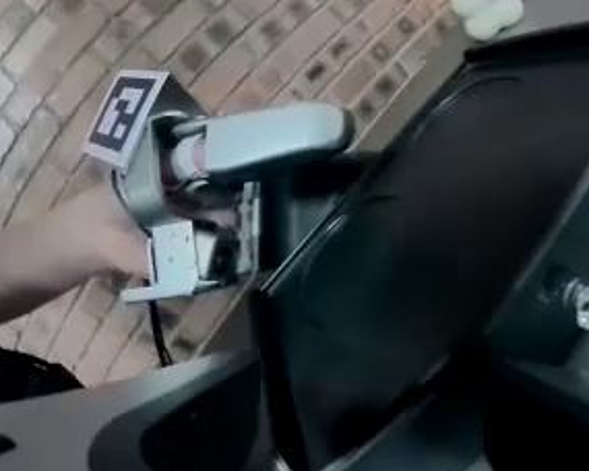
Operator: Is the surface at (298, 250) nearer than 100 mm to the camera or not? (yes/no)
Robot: No.
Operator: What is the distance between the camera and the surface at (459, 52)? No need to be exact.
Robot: 41 cm.
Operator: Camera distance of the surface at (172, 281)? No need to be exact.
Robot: 19 cm.
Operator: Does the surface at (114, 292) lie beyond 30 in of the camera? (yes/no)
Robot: No.
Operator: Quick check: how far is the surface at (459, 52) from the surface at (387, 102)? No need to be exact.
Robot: 22 cm.
